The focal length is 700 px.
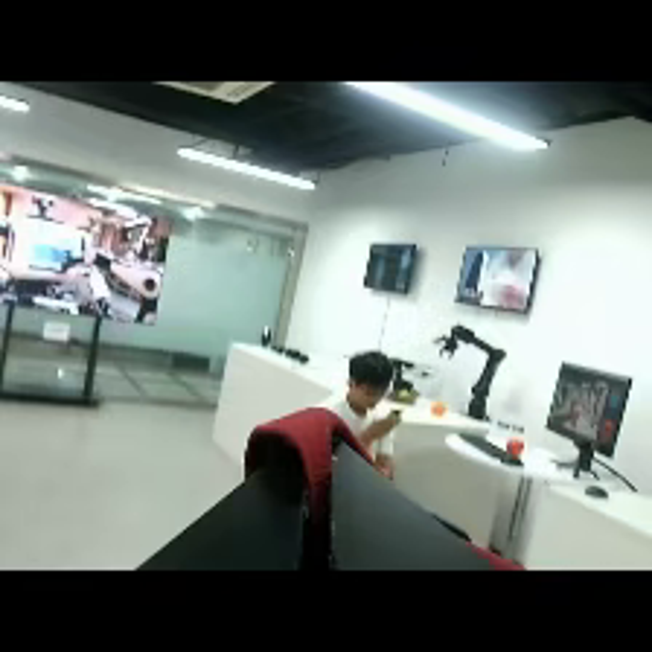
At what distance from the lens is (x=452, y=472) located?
2.83 m
